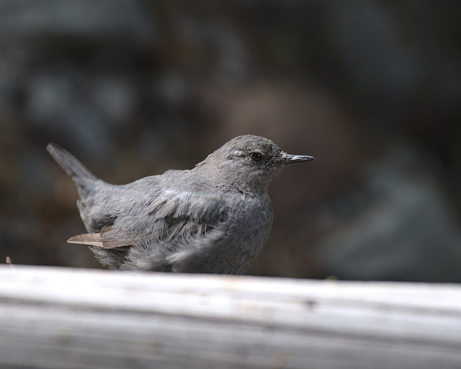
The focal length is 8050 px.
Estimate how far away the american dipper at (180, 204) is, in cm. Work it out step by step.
Opposite edges: (62, 169), (315, 159)
True span: about 14.9 cm
Apparent span = sqrt((315 - 62)^2 + (169 - 159)^2) = 253 px
Depth = focal length * true span / apparent span = 8050 * 14.9 / 253 = 474.1 cm
